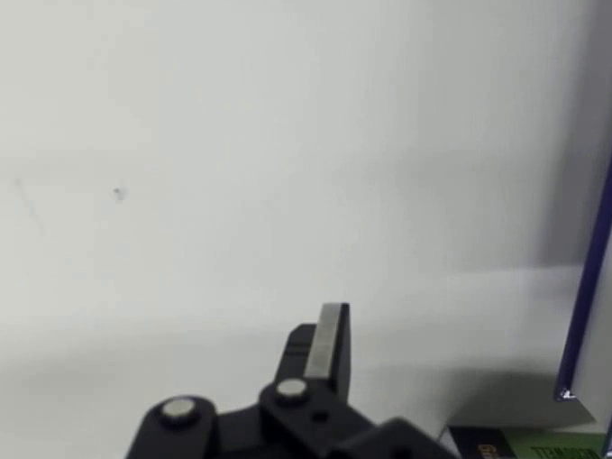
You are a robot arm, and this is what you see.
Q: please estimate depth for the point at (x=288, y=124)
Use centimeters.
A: Its depth is about 20.8 cm.
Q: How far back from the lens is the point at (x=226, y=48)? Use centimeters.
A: It's 19.5 cm away.
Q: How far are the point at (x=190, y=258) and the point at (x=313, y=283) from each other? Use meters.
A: I get 0.045 m.
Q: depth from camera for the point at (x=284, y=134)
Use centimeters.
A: The camera is 20.9 cm from the point at (x=284, y=134).
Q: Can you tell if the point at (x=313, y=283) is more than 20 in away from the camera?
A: No
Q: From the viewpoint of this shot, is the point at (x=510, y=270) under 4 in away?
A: No
